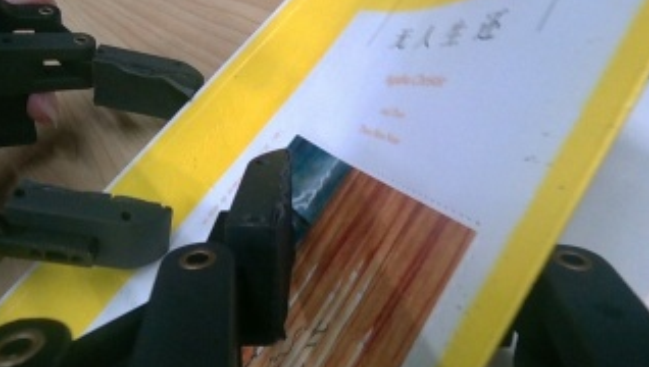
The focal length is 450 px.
**Question:** Check if the spot at (x=454, y=217) is closer to camera than the spot at (x=29, y=11). Write 1 for yes and 0 for no.
**Answer:** 1

**Question:** Check if the spot at (x=9, y=78) is closer to camera than the spot at (x=405, y=310). Write 1 for yes and 0 for no.
**Answer:** 0

**Question:** Check if the spot at (x=15, y=278) is closer to camera than the spot at (x=331, y=43). Write 1 for yes and 0 for no.
**Answer:** 0

